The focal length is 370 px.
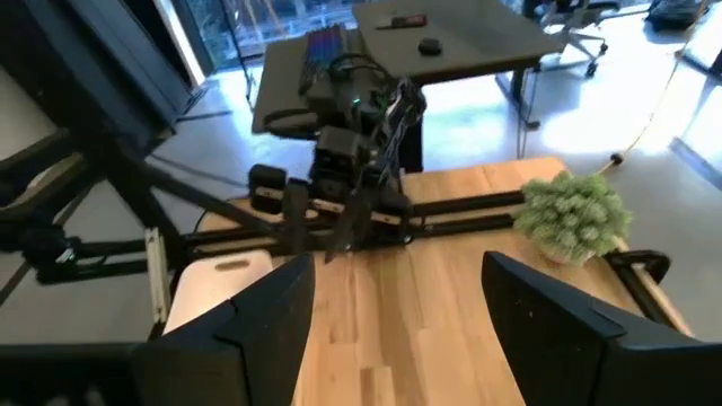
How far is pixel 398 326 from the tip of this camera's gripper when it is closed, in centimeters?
46.5

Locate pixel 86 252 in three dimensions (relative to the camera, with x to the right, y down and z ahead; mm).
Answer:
(-546, 93, 700)

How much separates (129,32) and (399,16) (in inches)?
97.87

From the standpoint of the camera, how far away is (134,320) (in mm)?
1633

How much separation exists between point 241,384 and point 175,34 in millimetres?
3687

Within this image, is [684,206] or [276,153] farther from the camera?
[276,153]

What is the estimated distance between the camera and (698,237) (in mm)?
1574

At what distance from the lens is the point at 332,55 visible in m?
1.08

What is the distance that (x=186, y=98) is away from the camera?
3237mm

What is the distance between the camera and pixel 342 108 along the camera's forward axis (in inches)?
16.80

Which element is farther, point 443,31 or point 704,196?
point 704,196

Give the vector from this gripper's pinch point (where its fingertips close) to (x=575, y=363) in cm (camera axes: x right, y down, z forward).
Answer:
(2.7, 1.0, -4.4)

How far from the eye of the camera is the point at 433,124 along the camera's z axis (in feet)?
8.02

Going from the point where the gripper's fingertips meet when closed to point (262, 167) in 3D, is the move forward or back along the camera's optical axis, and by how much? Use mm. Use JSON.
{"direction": "forward", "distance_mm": 305}

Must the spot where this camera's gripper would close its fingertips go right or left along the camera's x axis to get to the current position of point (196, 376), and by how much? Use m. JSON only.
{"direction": "left", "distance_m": 0.033}

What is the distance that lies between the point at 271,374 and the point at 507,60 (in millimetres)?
942

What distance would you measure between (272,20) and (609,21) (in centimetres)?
311.1

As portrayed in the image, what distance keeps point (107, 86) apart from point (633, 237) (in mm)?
3241

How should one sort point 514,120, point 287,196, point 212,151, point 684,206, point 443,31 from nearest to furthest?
point 287,196
point 443,31
point 684,206
point 514,120
point 212,151

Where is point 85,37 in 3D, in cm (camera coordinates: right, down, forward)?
(-182.9, -107.1, 233.7)

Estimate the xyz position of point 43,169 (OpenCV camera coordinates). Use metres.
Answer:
(-0.544, -0.057, 0.606)

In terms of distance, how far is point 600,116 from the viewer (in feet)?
7.58

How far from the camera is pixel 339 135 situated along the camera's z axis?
0.39 m

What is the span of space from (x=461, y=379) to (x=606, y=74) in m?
3.00

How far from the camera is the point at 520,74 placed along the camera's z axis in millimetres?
2487

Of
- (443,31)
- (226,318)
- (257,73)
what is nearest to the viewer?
(226,318)
